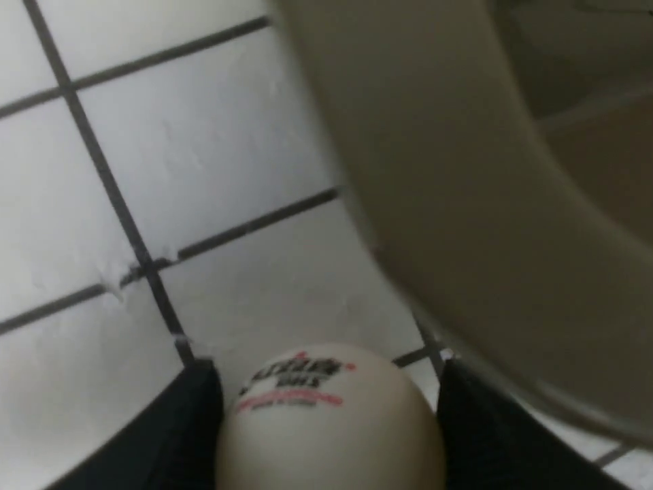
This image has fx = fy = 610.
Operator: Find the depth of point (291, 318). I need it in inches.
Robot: 5.1 in
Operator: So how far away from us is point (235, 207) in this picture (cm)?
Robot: 12.8 cm
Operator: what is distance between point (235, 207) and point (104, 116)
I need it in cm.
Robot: 3.2 cm
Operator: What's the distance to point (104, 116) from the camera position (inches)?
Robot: 4.9 in
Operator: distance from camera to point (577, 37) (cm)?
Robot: 14.1 cm
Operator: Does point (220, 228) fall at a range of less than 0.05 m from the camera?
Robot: No
